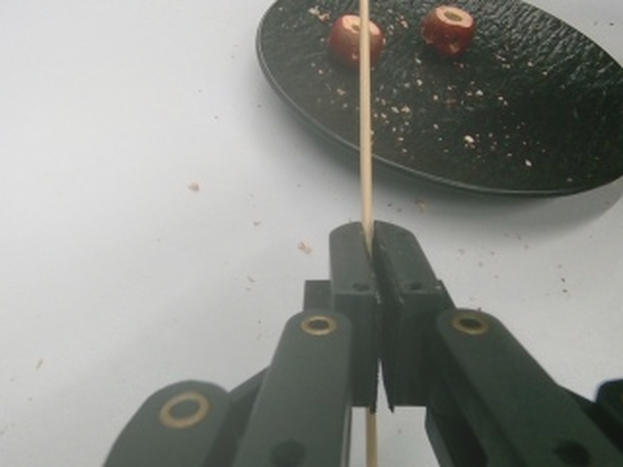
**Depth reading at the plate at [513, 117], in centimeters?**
~21.7 centimetres

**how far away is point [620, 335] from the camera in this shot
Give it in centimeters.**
~15.3 centimetres

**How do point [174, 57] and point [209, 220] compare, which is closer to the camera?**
point [209, 220]

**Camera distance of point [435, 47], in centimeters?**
~24.5 centimetres

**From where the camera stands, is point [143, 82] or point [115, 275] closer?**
point [115, 275]

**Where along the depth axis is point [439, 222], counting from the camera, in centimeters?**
~18.0 centimetres

